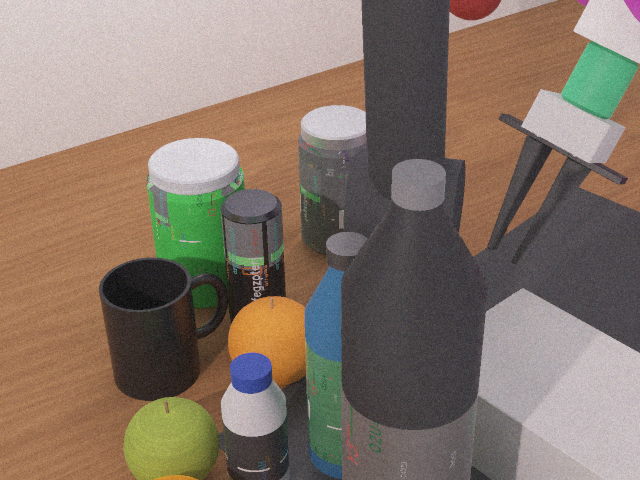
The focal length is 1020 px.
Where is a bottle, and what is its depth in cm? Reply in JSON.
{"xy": [411, 339], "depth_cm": 58.4}
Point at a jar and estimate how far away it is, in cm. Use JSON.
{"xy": [327, 169], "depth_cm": 98.3}
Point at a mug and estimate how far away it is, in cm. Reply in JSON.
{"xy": [158, 334], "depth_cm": 83.6}
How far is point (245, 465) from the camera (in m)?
0.760
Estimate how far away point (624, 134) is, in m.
1.250
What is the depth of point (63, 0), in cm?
115.2
